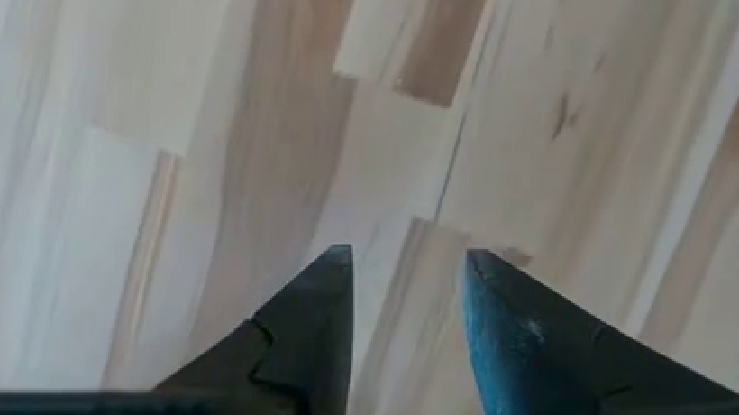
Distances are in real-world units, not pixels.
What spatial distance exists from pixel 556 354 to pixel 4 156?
0.233m

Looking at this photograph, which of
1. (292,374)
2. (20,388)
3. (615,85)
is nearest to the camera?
(292,374)

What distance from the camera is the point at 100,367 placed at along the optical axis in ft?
0.772

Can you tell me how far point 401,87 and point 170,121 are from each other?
8.7cm

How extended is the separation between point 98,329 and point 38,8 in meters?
0.127

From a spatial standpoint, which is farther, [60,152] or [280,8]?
[60,152]

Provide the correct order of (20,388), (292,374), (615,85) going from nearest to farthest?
(292,374)
(615,85)
(20,388)

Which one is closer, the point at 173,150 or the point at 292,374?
the point at 292,374

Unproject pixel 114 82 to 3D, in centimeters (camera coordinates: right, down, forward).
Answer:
(-9.6, -4.7, 21.6)

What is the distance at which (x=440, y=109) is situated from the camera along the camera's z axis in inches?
7.85

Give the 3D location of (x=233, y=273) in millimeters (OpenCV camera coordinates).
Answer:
(-51, 25, 221)

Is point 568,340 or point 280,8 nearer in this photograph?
point 568,340

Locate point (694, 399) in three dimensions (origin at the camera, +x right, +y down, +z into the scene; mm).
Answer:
(32, 19, 59)

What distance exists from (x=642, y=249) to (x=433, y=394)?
8.9 centimetres

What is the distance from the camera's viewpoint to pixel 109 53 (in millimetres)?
214

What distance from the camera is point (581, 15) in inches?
7.38

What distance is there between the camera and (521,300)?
85 mm

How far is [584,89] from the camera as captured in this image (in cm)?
19.1

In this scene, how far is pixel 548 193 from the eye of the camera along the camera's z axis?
19.8 cm

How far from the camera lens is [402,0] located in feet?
0.641

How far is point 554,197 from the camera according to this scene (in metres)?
0.198

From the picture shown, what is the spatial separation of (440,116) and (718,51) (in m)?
0.090

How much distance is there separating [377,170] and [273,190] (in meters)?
0.039
